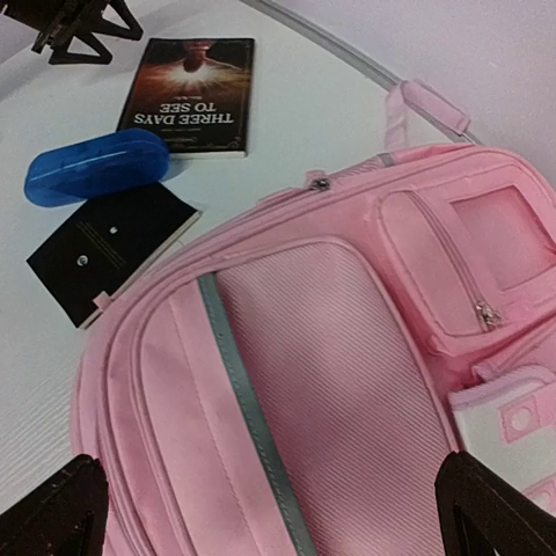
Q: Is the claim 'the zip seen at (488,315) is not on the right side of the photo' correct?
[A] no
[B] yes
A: [A]
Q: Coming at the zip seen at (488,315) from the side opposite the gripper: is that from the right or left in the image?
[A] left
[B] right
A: [B]
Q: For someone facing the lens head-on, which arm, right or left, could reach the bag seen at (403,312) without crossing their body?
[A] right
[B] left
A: [B]
